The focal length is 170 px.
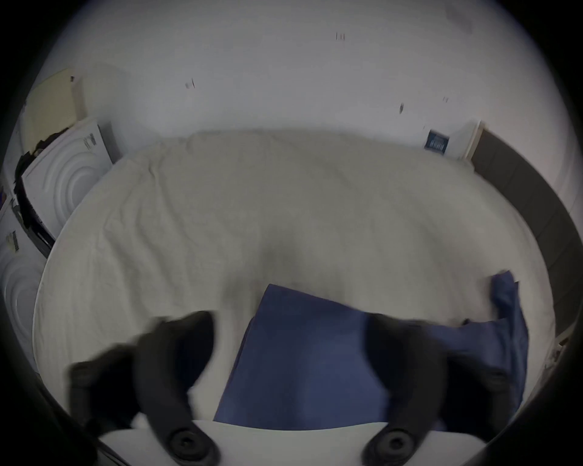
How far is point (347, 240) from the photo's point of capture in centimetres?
24.8

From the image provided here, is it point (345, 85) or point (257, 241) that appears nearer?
point (257, 241)

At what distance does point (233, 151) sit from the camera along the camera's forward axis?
18.08 inches

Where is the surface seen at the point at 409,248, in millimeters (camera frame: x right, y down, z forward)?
(191, 24, 240)

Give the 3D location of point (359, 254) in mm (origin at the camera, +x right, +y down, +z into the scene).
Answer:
(96, 30, 232)

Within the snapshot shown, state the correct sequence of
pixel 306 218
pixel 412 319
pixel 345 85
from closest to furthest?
pixel 412 319
pixel 306 218
pixel 345 85

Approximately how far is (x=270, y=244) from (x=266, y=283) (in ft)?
0.19

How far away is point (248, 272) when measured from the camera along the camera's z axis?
0.21 m

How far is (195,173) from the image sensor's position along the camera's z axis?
37.5cm

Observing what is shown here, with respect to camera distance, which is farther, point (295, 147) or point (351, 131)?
point (351, 131)

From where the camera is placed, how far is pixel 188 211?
28.2 cm

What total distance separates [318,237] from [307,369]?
0.568ft

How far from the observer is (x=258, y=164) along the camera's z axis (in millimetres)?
398

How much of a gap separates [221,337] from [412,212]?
0.39 meters

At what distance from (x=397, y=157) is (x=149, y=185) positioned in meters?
0.79

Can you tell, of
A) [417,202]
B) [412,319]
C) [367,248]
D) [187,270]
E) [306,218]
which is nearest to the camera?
[412,319]

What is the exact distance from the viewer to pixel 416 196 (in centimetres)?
34.2

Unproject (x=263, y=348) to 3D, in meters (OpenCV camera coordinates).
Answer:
(-0.029, 0.117, 0.150)

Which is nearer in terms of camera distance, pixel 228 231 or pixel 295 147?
pixel 228 231

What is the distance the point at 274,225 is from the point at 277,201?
5.9 cm

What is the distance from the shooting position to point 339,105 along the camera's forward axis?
60.7cm

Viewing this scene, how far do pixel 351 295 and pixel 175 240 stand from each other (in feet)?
0.88

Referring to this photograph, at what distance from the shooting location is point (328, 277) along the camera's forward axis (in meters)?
0.21
